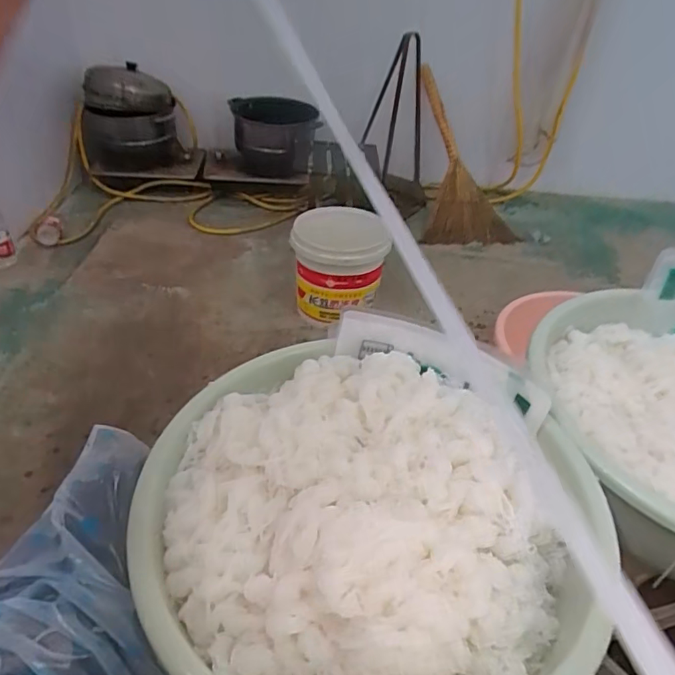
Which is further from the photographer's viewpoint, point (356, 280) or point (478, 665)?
point (356, 280)

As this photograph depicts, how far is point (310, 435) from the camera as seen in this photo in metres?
0.58

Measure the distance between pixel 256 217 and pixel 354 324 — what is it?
4.735ft

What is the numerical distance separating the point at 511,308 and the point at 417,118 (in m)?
0.92

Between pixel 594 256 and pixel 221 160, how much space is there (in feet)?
5.09

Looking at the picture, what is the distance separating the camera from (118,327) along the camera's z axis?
1409mm

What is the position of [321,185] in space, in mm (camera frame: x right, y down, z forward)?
(-57, -547, 1890)

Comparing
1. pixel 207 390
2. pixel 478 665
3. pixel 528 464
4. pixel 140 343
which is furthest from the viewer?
pixel 140 343

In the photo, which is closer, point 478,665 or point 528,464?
point 478,665

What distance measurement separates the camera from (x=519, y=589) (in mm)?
479

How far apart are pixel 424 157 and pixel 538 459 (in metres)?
1.80

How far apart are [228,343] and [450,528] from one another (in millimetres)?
1061

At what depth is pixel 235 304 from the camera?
5.068 feet

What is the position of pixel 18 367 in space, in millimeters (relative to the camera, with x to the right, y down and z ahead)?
(-772, 72, 1273)

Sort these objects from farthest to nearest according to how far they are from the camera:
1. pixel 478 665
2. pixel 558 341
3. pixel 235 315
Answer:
pixel 235 315, pixel 558 341, pixel 478 665

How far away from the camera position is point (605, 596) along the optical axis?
44.6cm

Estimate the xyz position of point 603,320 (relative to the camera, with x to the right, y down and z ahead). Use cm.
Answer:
(42.1, -2.7, 83.3)

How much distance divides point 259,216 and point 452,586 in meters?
1.73

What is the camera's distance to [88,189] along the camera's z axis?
6.783 ft

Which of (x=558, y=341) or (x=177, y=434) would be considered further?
(x=558, y=341)

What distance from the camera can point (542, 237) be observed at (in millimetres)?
1952

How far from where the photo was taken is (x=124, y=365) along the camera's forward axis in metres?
1.27

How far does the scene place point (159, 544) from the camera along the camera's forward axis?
522 millimetres
